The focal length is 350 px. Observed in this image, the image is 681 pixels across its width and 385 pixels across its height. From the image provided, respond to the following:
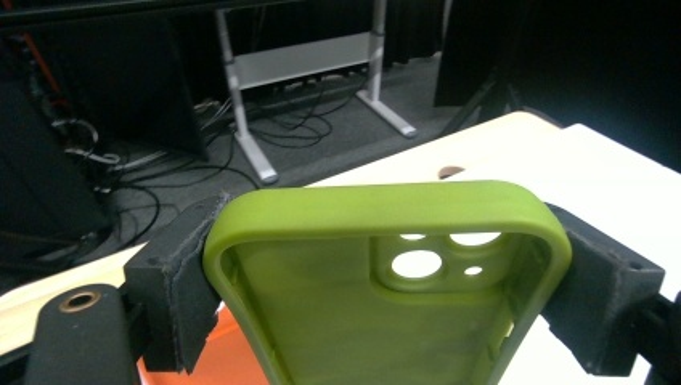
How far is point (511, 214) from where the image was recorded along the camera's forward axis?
0.068 metres

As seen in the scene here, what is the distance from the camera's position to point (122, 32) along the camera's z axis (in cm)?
113.7

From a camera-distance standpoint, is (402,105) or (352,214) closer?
(352,214)

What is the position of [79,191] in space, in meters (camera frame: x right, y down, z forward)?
(-0.836, -0.004, 1.107)

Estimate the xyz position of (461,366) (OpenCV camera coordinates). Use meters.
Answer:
(0.041, 0.059, 0.117)

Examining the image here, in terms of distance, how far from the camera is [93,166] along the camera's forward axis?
1.281m

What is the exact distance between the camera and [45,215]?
3.525 feet

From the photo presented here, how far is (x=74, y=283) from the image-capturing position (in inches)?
14.31

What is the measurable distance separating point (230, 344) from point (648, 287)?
196mm

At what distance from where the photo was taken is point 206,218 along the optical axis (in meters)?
0.082

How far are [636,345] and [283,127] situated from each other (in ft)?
5.992

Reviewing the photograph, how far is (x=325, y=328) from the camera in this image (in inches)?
3.87

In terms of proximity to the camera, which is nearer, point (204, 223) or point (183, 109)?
point (204, 223)

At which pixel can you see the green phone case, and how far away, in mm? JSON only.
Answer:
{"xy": [386, 271], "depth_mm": 86}

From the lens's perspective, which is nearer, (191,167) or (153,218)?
(153,218)

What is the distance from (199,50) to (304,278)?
1.917 m

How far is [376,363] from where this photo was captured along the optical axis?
11.8 cm

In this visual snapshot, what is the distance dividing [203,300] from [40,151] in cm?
123.1
